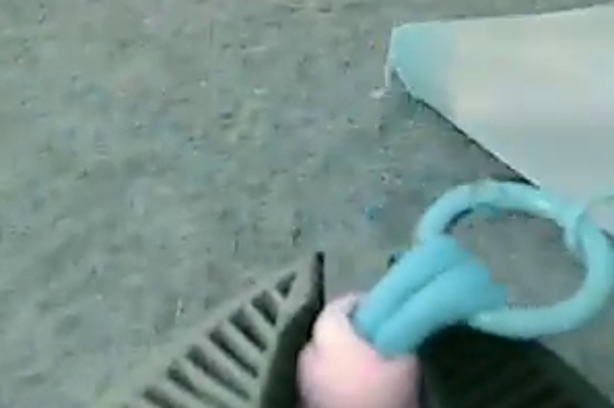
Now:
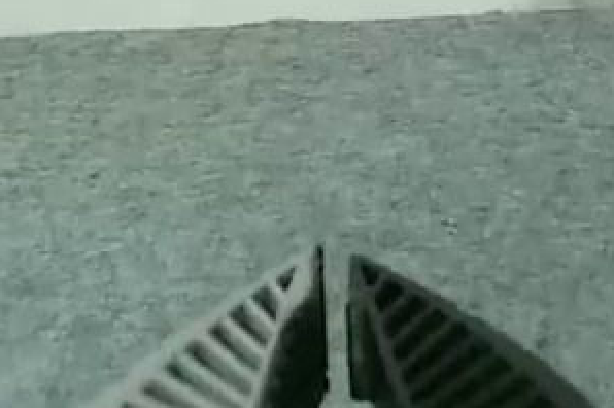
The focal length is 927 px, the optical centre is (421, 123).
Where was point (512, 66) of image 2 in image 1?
out of view
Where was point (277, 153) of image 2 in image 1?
[4, 105]
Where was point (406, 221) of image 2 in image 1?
[150, 145]
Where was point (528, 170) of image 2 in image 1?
[269, 66]
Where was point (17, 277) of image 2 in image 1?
out of view
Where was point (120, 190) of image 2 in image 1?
out of view
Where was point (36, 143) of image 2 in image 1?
out of view
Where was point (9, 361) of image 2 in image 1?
out of view
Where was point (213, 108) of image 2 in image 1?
out of view
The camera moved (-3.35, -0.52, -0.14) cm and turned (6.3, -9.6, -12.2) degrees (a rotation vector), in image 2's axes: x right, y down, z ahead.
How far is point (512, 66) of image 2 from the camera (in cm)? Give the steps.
Same point in image 1: out of view, so can't triangulate
Depth: about 37.0 cm
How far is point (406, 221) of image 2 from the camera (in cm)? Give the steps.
Same point in image 1: (150, 145)
Lens distortion: small
Without the rotation = (150, 145) rotated by (-6.3, 9.6, 12.2) degrees = (301, 204)
Parallax in x = 301 - 406 = -105 px
Pixels from centre = 301 - 421 = -120 px
Depth = (focal length * move right - pixels from centre * move ahead) / parallax = (927 * (-3.35) - (-120) * (-0.14)) / (-105) = (-3105.45 - 16.8) / (-105) = -3122.25 / (-105) = 29.7 cm
